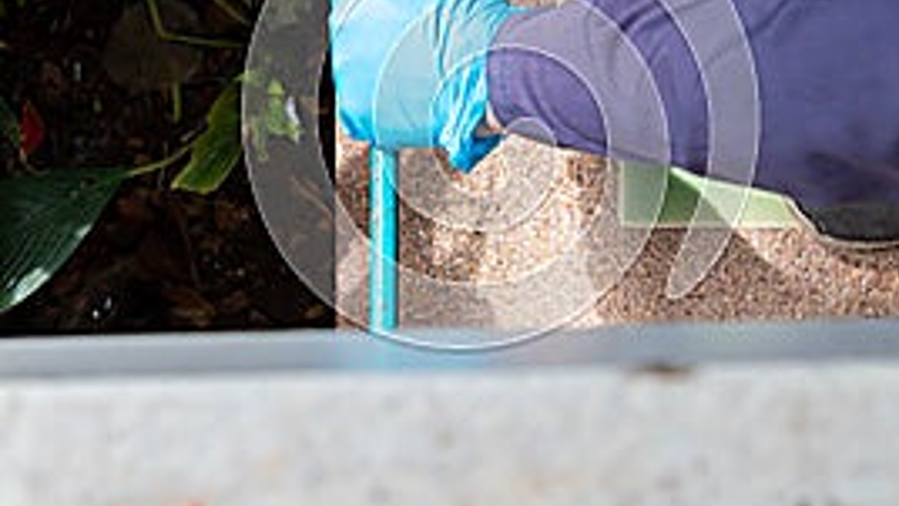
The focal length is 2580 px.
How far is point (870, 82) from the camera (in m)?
1.274
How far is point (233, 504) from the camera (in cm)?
85.2
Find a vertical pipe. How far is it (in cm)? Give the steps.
Position in the image: (384, 239)
Opposite edges: (384, 152), (384, 333)
Span in the image = 333 - 152 = 181 px
Physical span ≈ 11.6 cm
Distance = focal length × physical span / span in the image = 2580 × 11.6 / 181 = 165.3 cm
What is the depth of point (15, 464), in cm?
85.1
